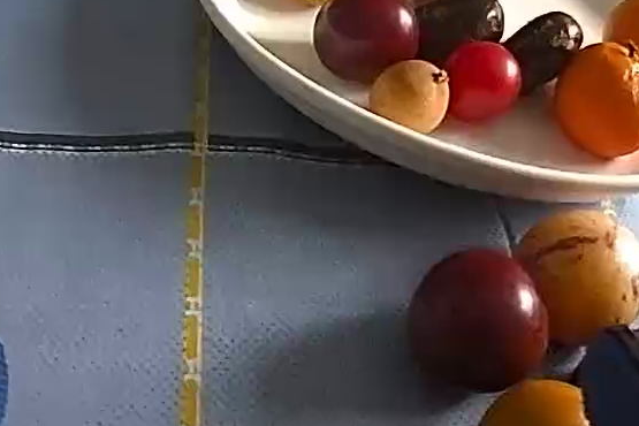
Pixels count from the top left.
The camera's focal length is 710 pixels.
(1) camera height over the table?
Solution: ~17.6 cm
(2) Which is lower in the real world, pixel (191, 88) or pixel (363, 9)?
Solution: pixel (191, 88)
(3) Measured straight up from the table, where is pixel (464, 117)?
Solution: ~1.6 cm
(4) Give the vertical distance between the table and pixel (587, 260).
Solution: ~3.1 cm
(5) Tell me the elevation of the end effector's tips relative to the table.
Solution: ~6.2 cm
